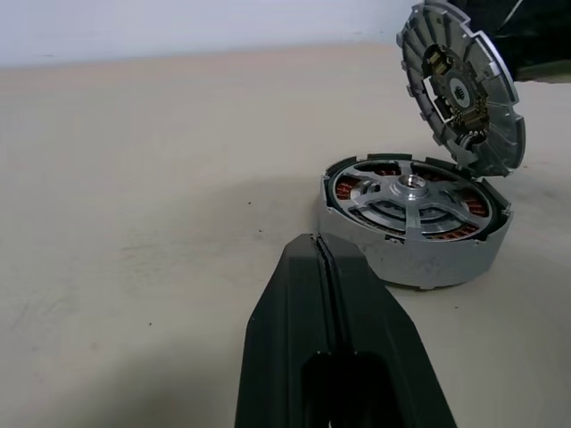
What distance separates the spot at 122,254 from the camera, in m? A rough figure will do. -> around 0.18 meters
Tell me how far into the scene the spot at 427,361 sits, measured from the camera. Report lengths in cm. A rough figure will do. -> around 6 centimeters
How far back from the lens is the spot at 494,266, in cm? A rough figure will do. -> around 18 centimeters
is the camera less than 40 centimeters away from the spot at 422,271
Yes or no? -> yes
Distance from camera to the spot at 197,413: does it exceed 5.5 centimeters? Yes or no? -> yes
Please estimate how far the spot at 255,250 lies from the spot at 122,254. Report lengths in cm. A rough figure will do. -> around 7 centimeters
